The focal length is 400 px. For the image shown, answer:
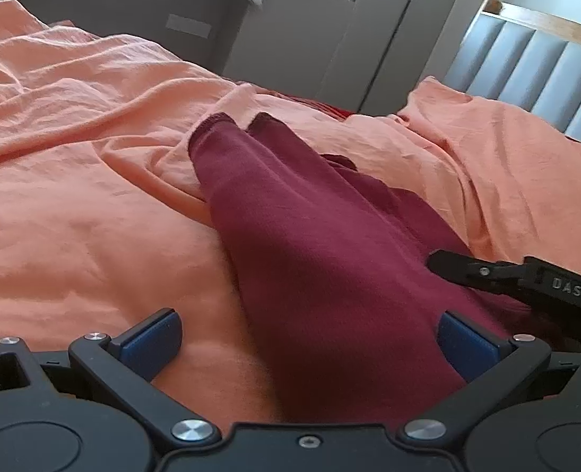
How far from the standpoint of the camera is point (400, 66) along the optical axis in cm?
188.8

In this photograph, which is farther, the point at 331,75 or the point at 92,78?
the point at 331,75

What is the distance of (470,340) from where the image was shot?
11.1 centimetres

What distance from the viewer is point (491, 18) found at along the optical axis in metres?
1.257

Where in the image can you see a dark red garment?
(321, 247)

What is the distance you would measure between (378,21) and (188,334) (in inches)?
77.05

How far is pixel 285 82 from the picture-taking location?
1780 mm

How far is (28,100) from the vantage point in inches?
12.46

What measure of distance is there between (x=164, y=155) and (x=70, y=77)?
240 millimetres

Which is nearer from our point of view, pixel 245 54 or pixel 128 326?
pixel 128 326

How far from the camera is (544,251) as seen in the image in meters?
0.443

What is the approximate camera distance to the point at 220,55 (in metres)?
1.762

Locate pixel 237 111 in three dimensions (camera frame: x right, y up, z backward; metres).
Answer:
(-0.069, 0.160, -0.494)

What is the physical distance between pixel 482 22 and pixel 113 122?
1526 mm

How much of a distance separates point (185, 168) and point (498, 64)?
1.379 meters

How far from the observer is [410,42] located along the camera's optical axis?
1.823m

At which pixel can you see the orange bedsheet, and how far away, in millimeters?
(14,184), 197 millimeters

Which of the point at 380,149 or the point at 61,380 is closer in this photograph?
the point at 61,380

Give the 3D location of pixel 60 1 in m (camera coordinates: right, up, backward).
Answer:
(-1.246, 1.212, -1.568)
